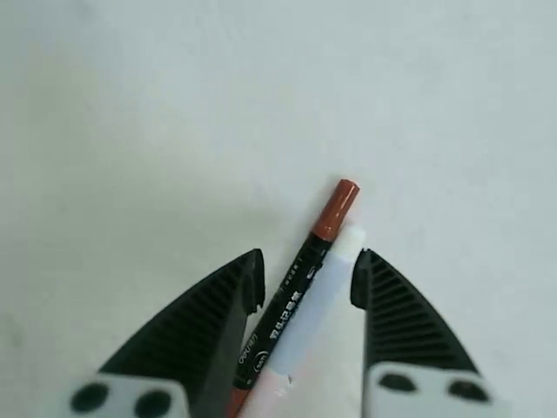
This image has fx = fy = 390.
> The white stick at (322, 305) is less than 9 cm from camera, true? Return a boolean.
false
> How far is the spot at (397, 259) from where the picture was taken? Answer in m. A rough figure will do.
0.17 m
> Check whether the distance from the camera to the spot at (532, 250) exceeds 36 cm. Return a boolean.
false
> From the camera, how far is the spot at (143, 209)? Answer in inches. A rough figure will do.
7 in
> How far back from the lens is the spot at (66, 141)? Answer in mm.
173 mm
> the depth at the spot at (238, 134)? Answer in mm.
165 mm
